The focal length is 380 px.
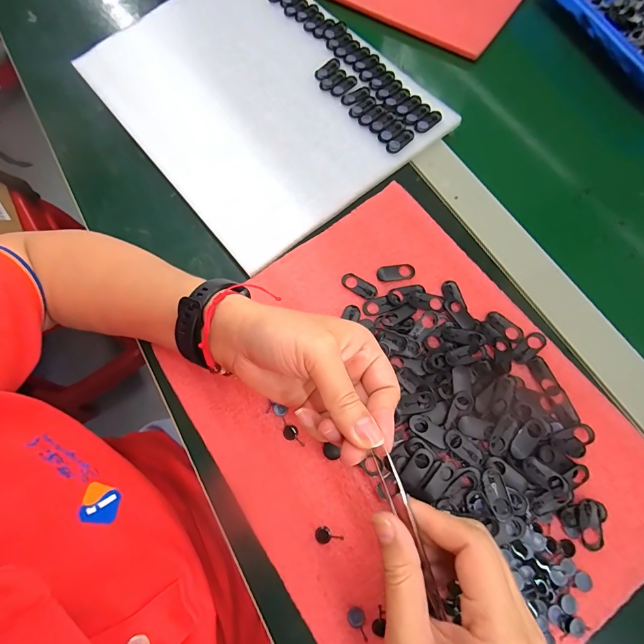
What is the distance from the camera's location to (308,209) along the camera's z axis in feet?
1.14

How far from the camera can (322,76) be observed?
0.39 meters

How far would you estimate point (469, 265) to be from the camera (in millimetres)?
321

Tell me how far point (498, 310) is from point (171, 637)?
0.31m

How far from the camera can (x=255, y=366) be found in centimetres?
23.3

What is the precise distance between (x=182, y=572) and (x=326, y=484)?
0.354ft

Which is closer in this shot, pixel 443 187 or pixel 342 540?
pixel 342 540

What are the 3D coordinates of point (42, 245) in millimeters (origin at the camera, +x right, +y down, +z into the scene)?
(-216, -59, 291)

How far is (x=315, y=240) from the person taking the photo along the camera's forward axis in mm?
339

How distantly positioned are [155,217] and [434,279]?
267 mm

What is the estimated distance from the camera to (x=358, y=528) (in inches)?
10.37

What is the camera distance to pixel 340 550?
0.852 feet

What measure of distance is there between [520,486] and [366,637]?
142 millimetres

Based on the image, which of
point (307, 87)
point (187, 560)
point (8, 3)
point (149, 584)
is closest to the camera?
point (149, 584)

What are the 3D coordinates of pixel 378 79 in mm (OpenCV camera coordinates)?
(58, -249, 388)

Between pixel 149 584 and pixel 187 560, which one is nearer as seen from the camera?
pixel 149 584

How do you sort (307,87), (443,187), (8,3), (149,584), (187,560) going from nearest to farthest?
(149,584), (187,560), (443,187), (307,87), (8,3)

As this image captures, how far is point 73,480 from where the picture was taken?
0.22m

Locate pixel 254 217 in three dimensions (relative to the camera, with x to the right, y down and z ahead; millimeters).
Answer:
(-62, -95, 344)

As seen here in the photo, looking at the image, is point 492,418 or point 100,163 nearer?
point 492,418

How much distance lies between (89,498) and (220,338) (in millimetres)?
119

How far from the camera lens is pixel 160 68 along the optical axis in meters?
0.41

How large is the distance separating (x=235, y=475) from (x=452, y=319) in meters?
0.21
